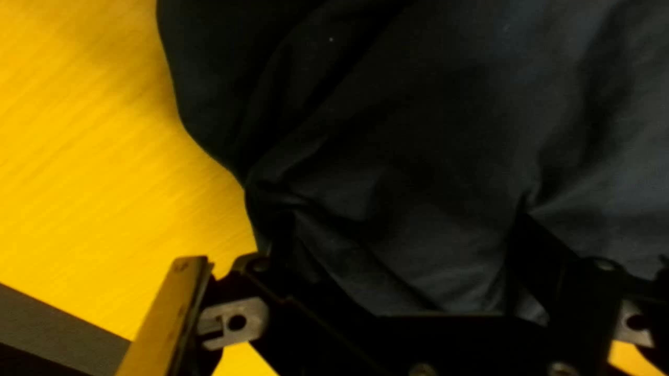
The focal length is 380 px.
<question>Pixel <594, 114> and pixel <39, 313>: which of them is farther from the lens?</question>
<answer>pixel <39, 313></answer>
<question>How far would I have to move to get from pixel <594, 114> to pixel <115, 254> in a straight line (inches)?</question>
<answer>~9.5 in</answer>
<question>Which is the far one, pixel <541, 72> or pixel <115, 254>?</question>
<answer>pixel <115, 254></answer>
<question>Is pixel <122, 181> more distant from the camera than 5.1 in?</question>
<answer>yep</answer>
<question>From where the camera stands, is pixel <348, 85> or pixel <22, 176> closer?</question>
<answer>pixel <348, 85></answer>
